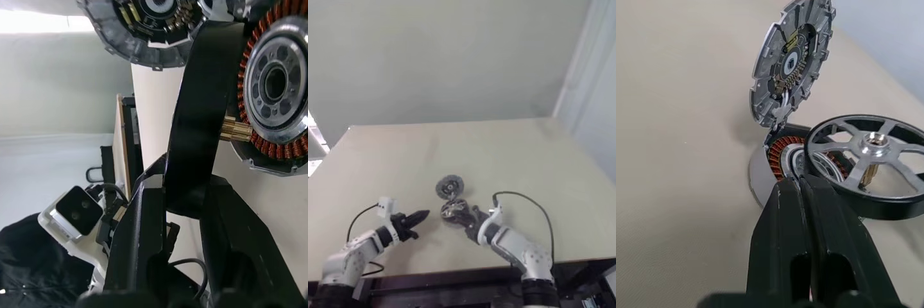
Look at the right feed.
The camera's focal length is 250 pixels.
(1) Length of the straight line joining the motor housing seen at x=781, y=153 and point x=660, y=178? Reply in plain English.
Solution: Just about 0.083 m.
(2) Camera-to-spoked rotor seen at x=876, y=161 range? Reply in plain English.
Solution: Looks like 0.143 m.
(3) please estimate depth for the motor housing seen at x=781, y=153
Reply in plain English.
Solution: The depth is 0.183 m.
